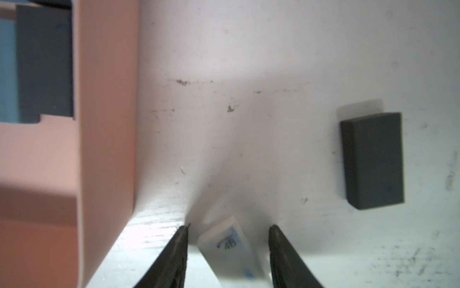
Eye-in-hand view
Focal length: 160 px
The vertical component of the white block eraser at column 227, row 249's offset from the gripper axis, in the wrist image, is 0.003 metres down.
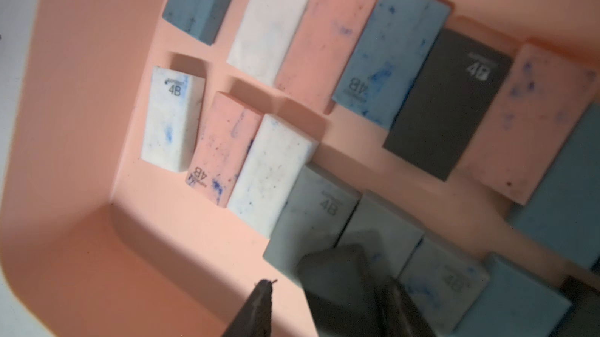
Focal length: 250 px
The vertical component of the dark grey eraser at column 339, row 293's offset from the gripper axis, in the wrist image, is 0.006 metres up.
